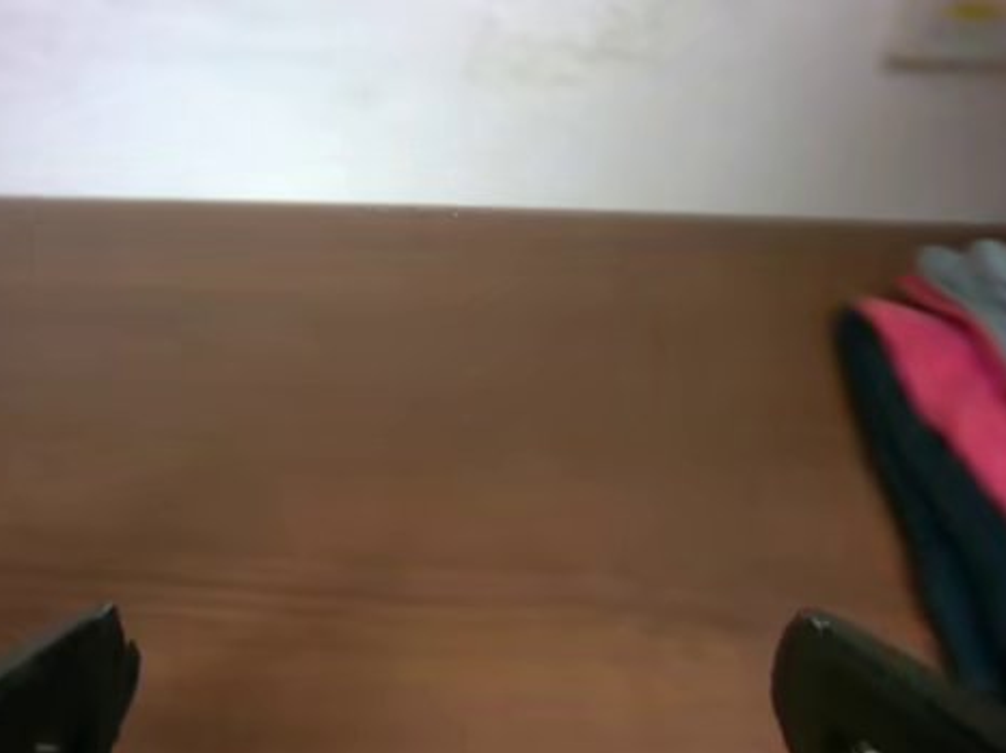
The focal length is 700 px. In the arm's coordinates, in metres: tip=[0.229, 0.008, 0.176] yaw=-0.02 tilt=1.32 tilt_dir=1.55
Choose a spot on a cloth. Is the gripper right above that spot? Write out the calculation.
Cloth: at (1002, 605)
Where the gripper would land: below the image
Offset right in the image ≈ 0.241 m
Offset up in the image ≈ 0.123 m
Image right, in the arm's axes = (cos(yaw), sin(yaw)) = (cos(-0.02), sin(-0.02)) = (1.000, -0.020)
Image up, in the arm's axes = (-sin(yaw), cos(yaw)) = (0.020, 1.000)
Move = offset right · image right + offset up · image up = 0.241 · (1.000, -0.020) + 0.123 · (0.020, 1.000) = (0.243, 0.118) m
Target = tip + move = (0.229, 0.008) + (0.243, 0.118) = (0.472, 0.126) m
Distance to move = √(0.243² + 0.118²) = 0.270 m
Lined up (within 0.02 m)? 0.270 ≥ 0.02, so no
